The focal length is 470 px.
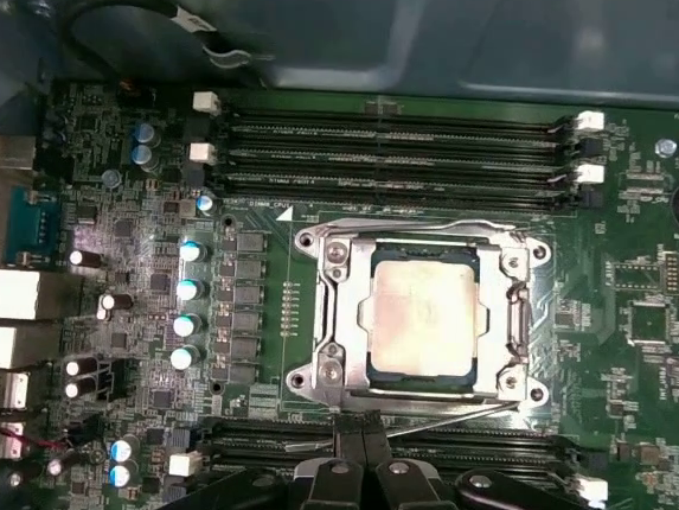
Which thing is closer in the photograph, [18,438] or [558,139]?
[18,438]

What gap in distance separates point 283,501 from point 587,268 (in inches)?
5.90

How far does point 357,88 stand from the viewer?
0.639 ft

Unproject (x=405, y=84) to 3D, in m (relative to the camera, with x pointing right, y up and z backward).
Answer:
(0.027, 0.068, -0.189)

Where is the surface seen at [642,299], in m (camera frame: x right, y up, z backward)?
(0.122, -0.018, -0.190)

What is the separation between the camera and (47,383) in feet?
0.594

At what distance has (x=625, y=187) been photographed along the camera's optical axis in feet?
0.635

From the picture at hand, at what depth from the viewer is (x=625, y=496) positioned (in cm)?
18.3

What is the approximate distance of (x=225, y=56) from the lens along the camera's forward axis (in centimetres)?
17.1

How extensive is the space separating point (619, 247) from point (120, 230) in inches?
7.97

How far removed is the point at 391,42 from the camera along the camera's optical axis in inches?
6.34

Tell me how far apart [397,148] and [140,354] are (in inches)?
5.16

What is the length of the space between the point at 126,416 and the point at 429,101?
17.6 cm

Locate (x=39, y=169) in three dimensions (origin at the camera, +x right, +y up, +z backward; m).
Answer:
(-0.111, 0.032, -0.170)

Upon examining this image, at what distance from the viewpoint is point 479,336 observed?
7.11 inches

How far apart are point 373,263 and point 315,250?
0.024 m

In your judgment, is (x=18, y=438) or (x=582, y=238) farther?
(x=582, y=238)

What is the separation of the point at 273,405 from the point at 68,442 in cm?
7.4

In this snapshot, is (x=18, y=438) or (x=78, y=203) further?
(x=78, y=203)

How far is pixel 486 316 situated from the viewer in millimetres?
182

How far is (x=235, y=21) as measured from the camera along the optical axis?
15.4cm
